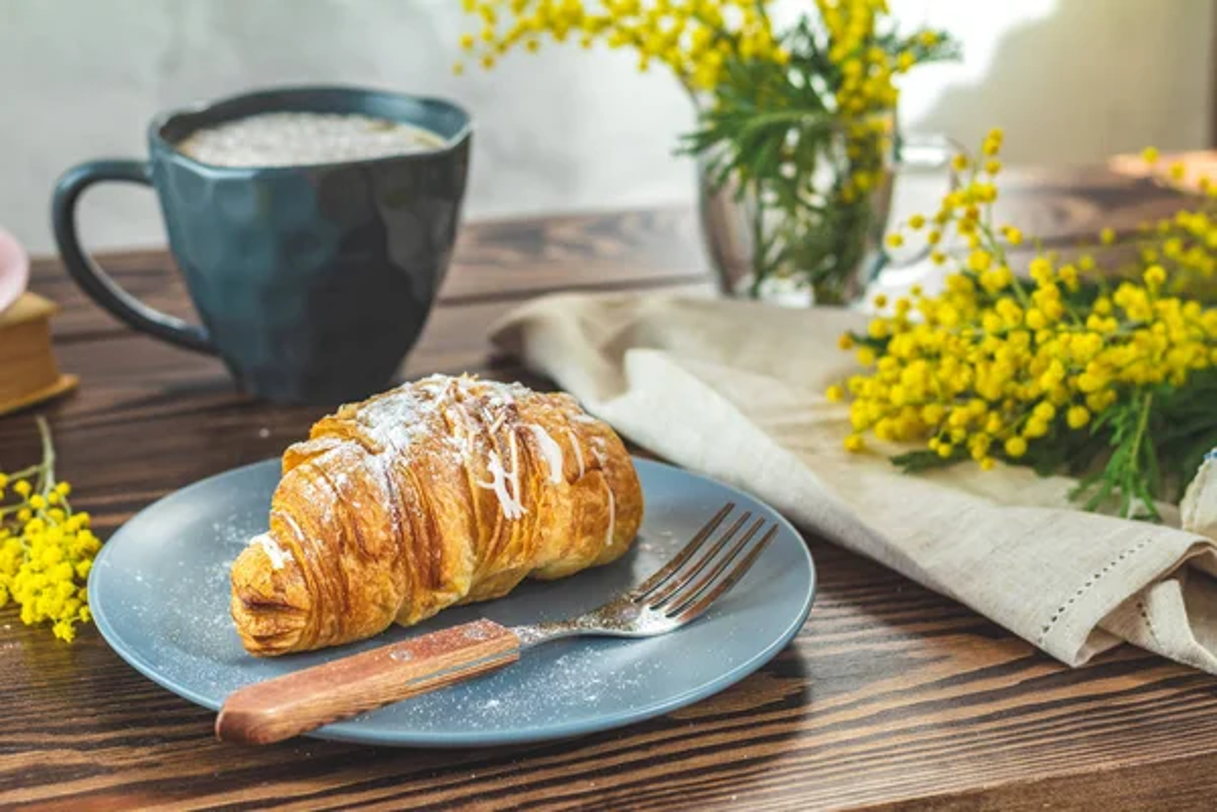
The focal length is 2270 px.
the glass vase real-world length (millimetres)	110
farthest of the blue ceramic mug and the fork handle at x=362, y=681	blue ceramic mug
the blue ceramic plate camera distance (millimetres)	597
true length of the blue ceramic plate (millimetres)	198
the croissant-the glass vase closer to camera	croissant
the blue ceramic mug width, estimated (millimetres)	143
